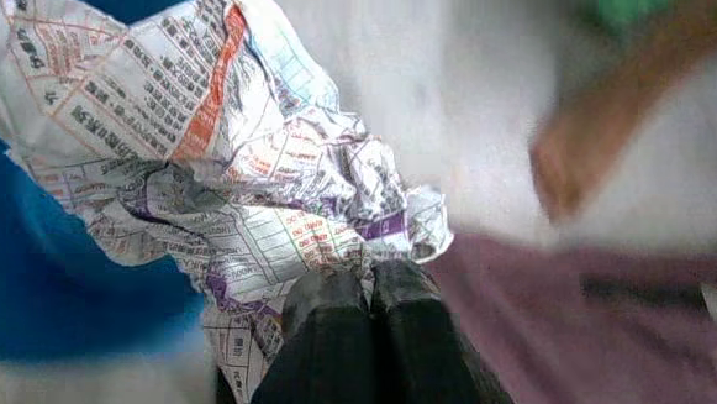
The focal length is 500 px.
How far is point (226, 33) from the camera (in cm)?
10.3
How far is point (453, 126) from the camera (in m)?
0.609
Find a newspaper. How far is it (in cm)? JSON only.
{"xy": [189, 130], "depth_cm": 9.6}
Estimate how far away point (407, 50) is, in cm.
58.9
